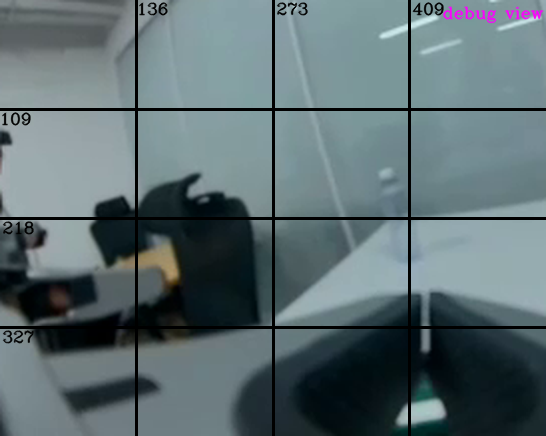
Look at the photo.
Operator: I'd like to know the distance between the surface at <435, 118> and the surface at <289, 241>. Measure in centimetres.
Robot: 110.3 cm
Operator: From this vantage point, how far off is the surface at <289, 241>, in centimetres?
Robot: 181.9 cm
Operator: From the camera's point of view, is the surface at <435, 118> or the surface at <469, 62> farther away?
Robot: The surface at <435, 118>
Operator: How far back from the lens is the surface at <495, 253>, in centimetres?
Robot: 52.1 cm
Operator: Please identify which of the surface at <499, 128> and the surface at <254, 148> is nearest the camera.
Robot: The surface at <499, 128>
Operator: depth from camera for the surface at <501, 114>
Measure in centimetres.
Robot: 79.5 cm
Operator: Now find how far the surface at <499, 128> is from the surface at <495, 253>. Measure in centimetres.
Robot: 60.1 cm
